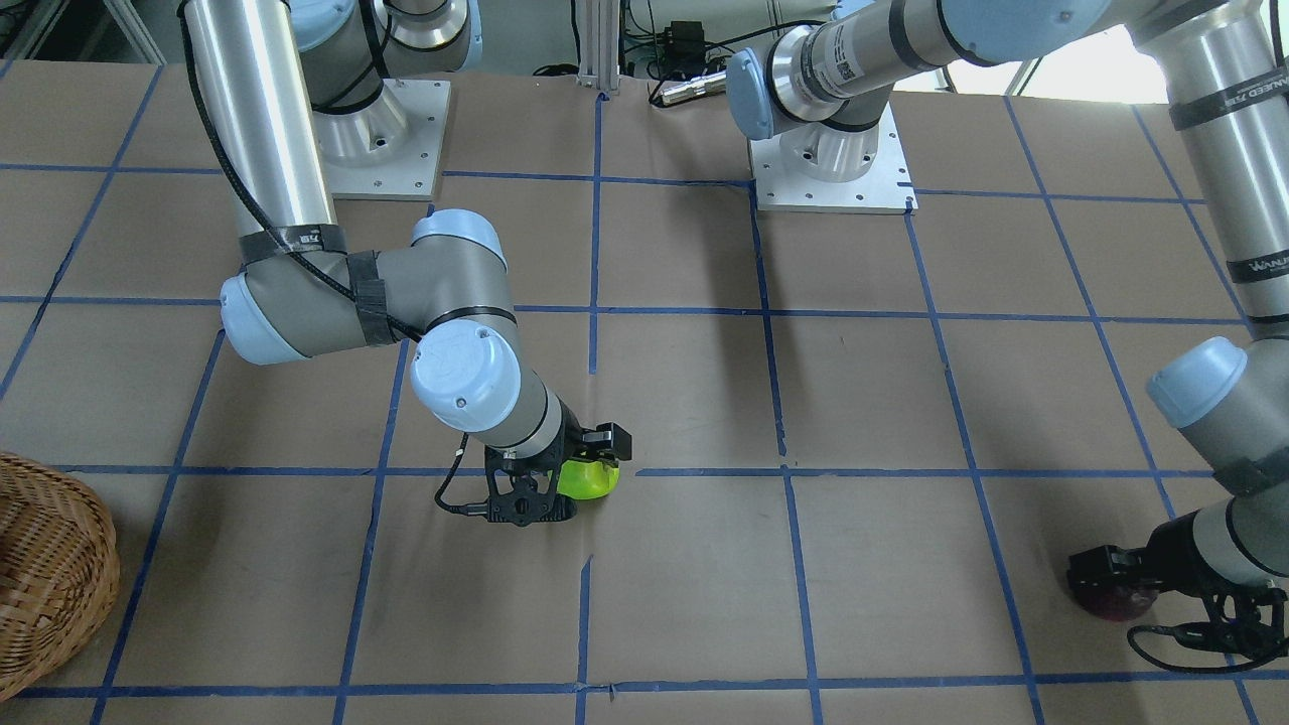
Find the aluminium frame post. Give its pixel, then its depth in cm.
(599, 67), 116.0 cm
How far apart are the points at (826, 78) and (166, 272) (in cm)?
90.2
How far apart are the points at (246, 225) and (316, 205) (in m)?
0.05
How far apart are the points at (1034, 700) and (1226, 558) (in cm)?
25.4
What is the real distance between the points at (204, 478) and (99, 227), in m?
0.45
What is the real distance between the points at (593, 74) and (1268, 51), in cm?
87.2
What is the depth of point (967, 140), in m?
1.17
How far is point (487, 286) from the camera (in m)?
0.57
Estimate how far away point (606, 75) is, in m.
1.18
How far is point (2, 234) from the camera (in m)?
0.99
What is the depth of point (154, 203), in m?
1.03
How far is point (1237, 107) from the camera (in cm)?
57.9
